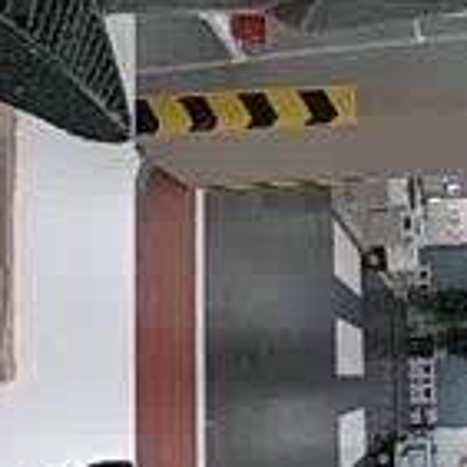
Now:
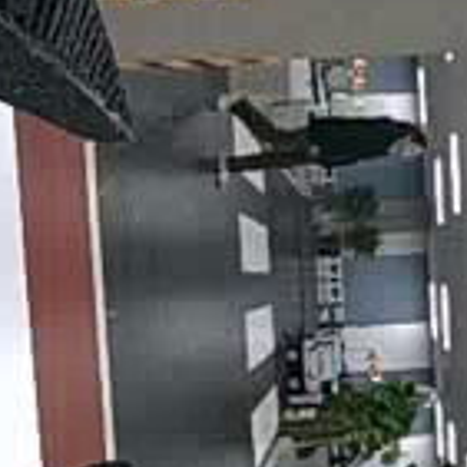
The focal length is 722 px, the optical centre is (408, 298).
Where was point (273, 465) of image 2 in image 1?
out of view
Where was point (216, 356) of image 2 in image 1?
[309, 459]
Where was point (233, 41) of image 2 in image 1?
[338, 164]
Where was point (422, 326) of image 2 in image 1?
out of view
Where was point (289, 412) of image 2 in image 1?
out of view
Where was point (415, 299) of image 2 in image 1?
out of view
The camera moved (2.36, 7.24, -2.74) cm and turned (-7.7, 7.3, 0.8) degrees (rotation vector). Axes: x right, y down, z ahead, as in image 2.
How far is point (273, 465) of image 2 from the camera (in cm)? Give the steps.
Match in image 1: out of view, so can't triangulate
Depth ≈ 743.8 cm
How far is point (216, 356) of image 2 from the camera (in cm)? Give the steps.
Match in image 1: (309, 459)
Lens distortion: small
With the camera's turn undone = (309, 459) rotated by (7.7, -7.3, -0.8) degrees = (218, 364)
Disparity in y = 364 - 356 = 8 px, too small to triangulate
Depth ≈ 525.6 cm
